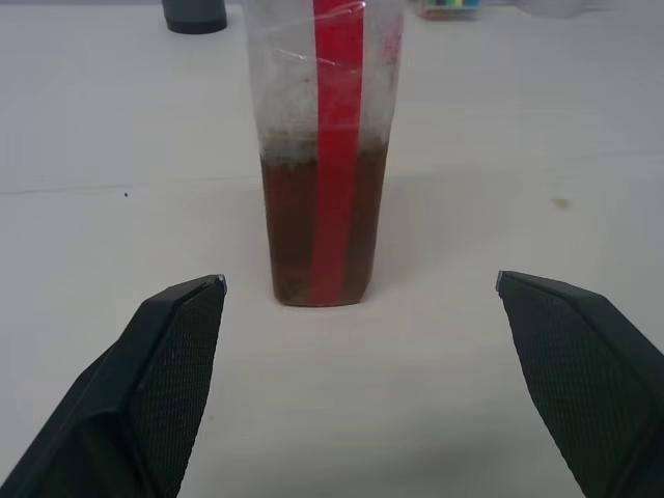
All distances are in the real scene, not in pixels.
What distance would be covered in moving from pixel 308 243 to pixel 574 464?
0.106 meters

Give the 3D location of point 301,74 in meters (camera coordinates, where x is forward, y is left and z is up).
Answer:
(0.120, 0.010, 0.052)

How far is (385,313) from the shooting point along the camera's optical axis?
0.175 m

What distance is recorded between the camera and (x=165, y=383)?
6.6 cm

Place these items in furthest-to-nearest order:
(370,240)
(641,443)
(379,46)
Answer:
(370,240) → (379,46) → (641,443)

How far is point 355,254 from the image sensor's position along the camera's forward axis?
160 millimetres

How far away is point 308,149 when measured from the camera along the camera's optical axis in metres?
0.134

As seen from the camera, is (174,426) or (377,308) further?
(377,308)

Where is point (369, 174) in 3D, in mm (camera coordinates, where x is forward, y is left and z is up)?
(141, -12, 26)

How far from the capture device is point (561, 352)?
0.077 metres

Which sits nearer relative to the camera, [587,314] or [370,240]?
[587,314]

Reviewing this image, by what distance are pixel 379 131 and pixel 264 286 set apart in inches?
3.48

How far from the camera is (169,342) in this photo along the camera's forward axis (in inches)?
2.71

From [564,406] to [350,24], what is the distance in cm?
10.6

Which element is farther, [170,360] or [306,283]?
[306,283]

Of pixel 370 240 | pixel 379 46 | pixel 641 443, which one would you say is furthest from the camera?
pixel 370 240

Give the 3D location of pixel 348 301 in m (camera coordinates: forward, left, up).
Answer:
(0.177, -0.006, -0.021)

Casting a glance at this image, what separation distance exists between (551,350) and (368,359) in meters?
0.086

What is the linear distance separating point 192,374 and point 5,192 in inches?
8.89

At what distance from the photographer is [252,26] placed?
0.369 feet

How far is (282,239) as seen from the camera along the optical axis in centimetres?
15.4

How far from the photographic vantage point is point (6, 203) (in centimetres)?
22.0
